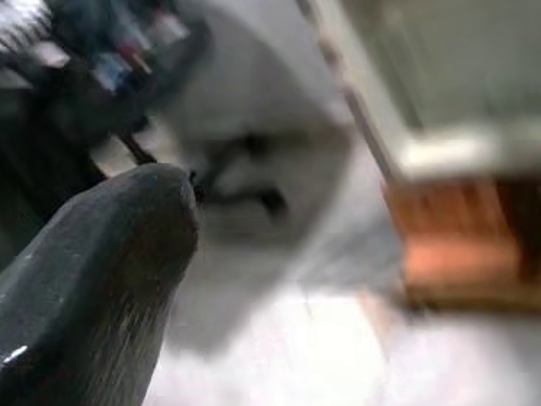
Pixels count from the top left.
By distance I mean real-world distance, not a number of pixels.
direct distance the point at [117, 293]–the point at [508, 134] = 35.8 inches
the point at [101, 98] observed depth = 44.6 inches
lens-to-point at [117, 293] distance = 2.9 inches
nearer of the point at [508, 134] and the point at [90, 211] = the point at [90, 211]
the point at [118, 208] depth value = 3.1 inches
